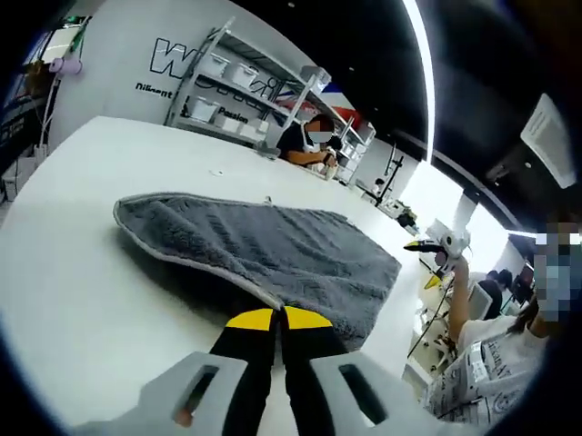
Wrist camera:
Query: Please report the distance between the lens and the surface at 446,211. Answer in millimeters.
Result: About 4019 mm.
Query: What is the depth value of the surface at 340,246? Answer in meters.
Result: I'd say 0.428 m.
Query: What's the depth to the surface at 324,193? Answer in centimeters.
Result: Around 95.0 cm.
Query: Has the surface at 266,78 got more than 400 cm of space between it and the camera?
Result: No.
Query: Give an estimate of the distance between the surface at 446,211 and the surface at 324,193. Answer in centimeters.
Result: roughly 536.7 cm
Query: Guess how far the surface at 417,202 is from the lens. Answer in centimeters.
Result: I'd estimate 465.2 cm.
